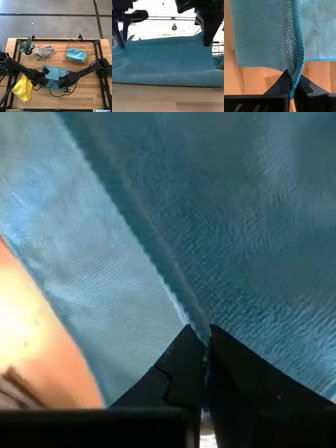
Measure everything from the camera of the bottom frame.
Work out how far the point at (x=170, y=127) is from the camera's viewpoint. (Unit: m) I'd estimate 0.165 meters.
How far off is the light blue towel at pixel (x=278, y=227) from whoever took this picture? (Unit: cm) Somewhere near 15.8 centimeters.
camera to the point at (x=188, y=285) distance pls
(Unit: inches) About 7.3 inches.
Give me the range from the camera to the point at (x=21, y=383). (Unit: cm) It's roughly 28.9 centimeters from the lens.
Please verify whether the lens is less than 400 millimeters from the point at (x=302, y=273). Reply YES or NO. YES.
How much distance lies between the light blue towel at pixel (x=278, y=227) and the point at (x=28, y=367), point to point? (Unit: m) Looks like 0.227 meters.
